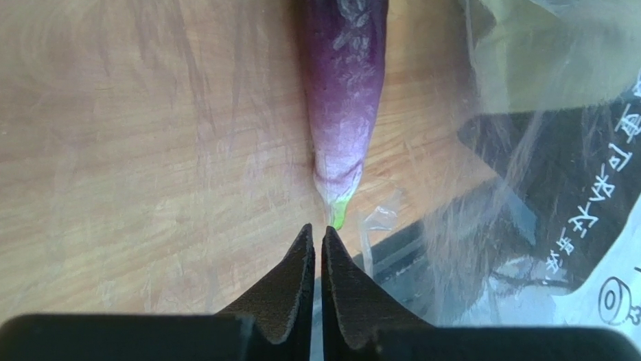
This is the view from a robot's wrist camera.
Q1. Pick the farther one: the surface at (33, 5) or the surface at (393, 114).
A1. the surface at (393, 114)

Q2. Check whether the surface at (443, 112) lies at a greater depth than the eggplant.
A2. yes

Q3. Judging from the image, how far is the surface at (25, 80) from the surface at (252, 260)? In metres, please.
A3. about 0.147 m

